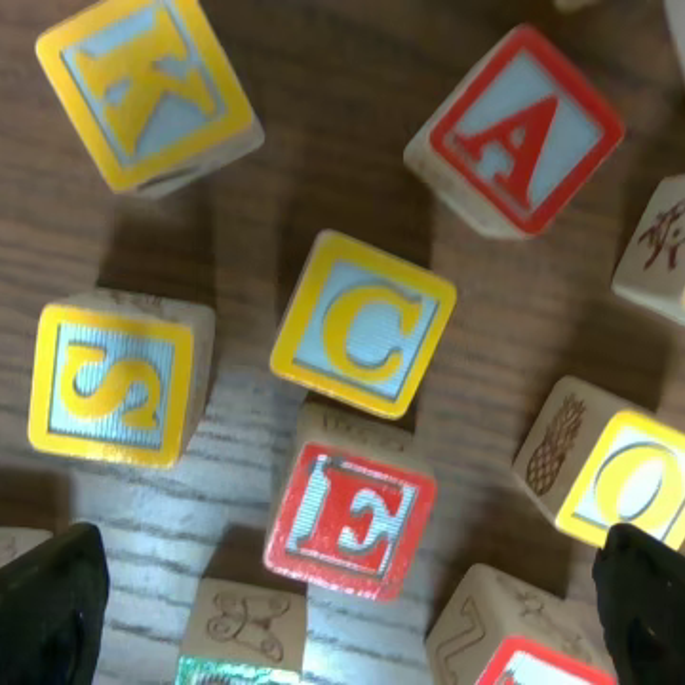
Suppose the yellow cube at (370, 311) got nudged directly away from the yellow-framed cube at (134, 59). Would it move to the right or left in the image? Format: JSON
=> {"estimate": "right"}
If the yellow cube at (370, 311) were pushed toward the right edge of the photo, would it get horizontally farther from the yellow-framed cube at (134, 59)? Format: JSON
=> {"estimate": "yes"}
